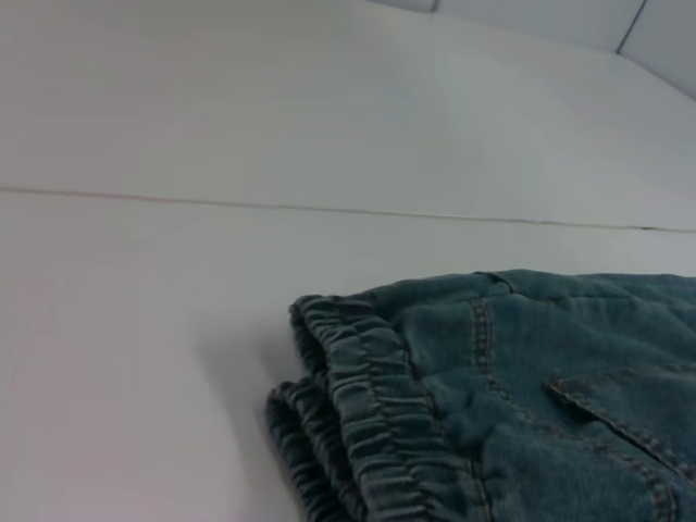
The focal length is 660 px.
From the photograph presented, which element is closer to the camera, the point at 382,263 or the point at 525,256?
the point at 382,263

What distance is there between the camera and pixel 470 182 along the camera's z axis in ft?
1.80

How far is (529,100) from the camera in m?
0.80

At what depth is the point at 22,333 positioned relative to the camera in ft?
0.92

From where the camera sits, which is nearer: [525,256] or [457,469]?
[457,469]

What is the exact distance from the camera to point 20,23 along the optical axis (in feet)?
1.79

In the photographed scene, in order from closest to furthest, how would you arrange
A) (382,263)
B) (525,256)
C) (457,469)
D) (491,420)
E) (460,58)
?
(457,469) < (491,420) < (382,263) < (525,256) < (460,58)

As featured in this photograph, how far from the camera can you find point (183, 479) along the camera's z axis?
0.25 meters

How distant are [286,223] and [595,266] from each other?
235 mm

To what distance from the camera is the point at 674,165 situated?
0.75 m

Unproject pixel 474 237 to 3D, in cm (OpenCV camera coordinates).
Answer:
(9.5, -1.9, 47.1)

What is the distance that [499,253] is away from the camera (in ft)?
1.51

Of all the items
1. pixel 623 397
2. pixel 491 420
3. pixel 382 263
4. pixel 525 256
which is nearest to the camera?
pixel 491 420

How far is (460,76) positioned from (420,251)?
1.425 ft

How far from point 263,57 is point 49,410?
0.48 metres

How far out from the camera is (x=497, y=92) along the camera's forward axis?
0.79m

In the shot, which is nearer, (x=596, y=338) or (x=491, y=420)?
(x=491, y=420)

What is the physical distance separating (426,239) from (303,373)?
0.564 ft

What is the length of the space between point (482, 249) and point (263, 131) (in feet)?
0.62

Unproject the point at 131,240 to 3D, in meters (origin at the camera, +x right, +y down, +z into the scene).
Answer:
(-0.111, -0.013, 0.353)

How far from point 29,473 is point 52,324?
0.08 metres

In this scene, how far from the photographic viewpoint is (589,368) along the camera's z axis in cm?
34.8

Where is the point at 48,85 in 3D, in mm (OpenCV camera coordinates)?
(-205, -126, 470)
